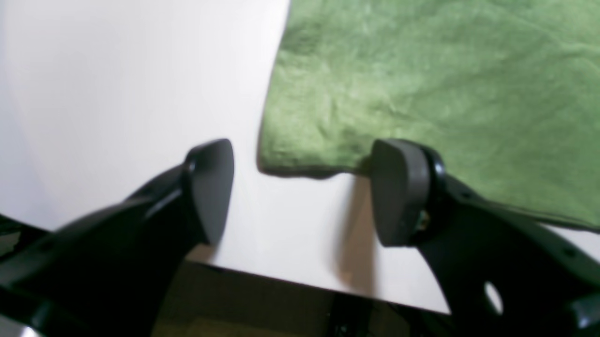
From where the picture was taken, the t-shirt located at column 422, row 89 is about 131mm away.
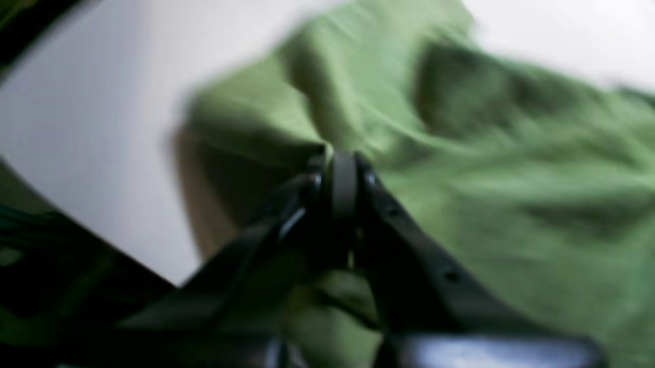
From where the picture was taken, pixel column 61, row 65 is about 218mm away.
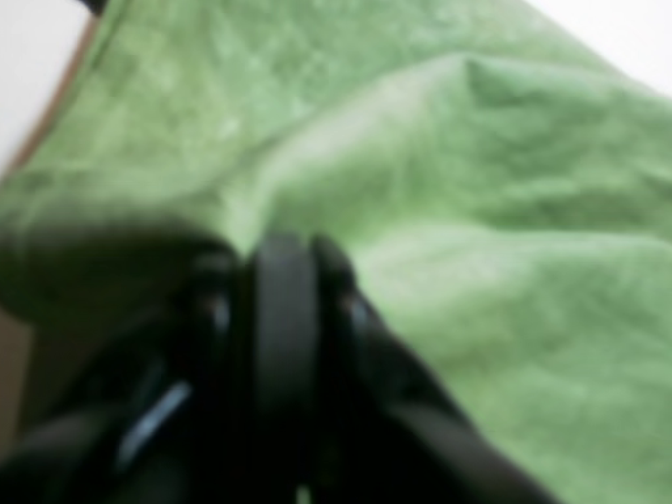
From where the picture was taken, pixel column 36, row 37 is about 246mm away.
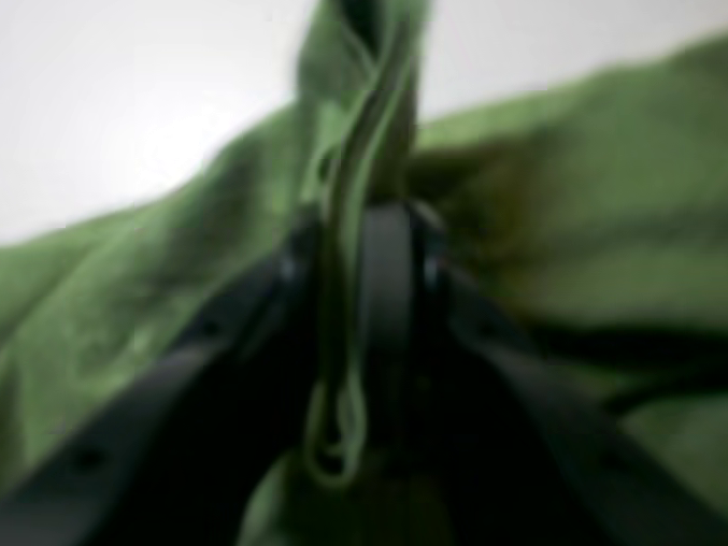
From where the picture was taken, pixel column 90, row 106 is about 231mm away.
